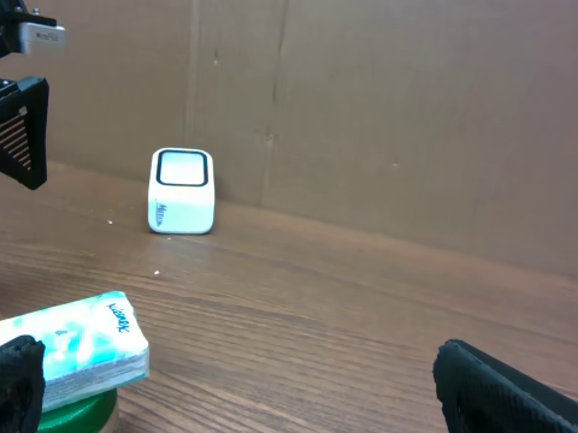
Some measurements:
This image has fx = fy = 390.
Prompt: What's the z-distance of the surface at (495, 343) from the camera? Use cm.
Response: 42.6 cm.

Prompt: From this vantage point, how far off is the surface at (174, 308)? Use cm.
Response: Roughly 38.8 cm from the viewpoint.

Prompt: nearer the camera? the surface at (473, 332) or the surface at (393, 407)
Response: The surface at (393, 407), it seems.

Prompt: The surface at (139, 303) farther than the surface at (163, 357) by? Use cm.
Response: 5.8 cm farther.

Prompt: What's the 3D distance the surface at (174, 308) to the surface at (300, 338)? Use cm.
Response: About 13.0 cm apart.

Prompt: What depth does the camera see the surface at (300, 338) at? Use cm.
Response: 38.2 cm or so.

